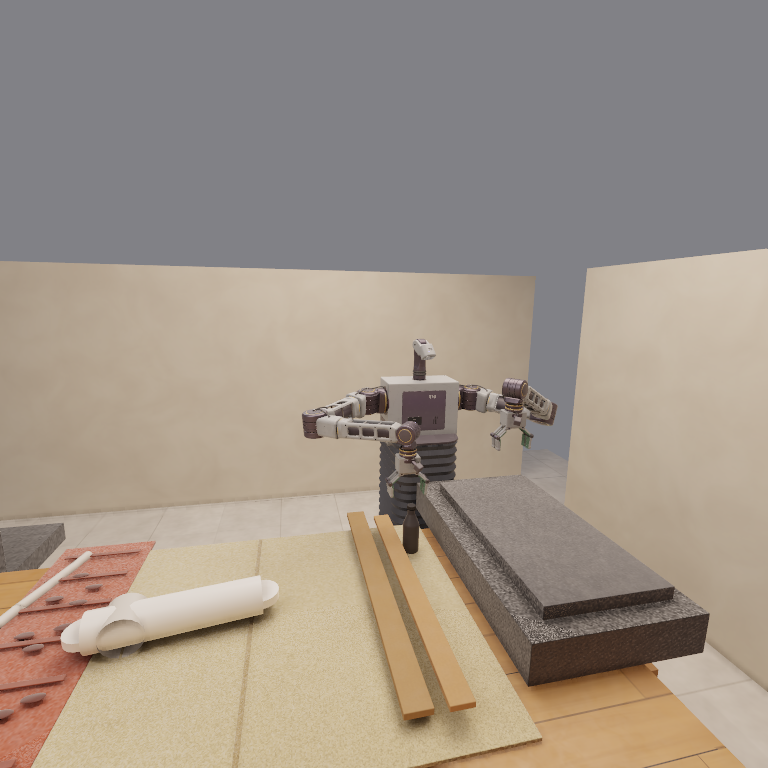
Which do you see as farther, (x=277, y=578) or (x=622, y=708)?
(x=277, y=578)

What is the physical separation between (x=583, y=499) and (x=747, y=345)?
1507mm

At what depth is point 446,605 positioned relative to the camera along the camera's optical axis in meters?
1.308

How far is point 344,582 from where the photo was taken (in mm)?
1410

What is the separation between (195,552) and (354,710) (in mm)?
870

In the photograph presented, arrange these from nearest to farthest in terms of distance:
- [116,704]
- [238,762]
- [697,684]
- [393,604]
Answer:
[238,762] < [116,704] < [393,604] < [697,684]

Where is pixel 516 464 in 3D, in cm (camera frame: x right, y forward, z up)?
(127.2, 412.8, -77.3)

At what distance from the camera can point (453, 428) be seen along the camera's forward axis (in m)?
2.047

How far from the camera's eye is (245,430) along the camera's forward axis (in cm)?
351.5

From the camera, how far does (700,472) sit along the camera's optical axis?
216.3 cm

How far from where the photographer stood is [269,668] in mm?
1076

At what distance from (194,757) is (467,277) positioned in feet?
11.316

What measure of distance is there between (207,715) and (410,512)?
0.822 m

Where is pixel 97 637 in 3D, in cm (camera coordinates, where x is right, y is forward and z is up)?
(-71.7, 107.7, -63.5)

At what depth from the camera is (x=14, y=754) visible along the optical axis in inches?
34.03

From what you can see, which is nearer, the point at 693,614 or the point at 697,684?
the point at 693,614

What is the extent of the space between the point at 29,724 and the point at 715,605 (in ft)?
8.806

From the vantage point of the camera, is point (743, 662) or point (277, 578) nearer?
point (277, 578)

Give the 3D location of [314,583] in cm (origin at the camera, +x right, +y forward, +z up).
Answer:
(-22.7, 140.3, -65.0)

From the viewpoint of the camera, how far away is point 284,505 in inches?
139.62

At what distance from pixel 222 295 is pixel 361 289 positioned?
1.078m

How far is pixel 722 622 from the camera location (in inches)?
81.62

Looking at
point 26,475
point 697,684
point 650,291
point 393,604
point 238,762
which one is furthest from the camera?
point 26,475
